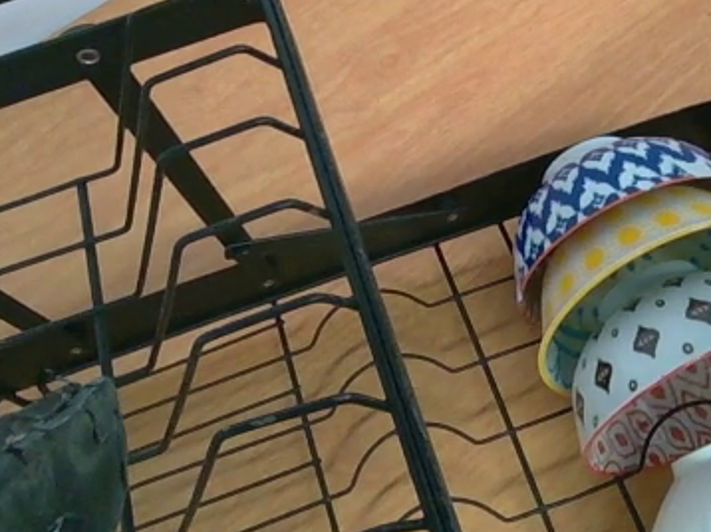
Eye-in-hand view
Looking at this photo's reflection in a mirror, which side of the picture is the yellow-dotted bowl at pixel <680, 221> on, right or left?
Left.
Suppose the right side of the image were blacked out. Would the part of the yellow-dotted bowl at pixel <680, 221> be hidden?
Yes.
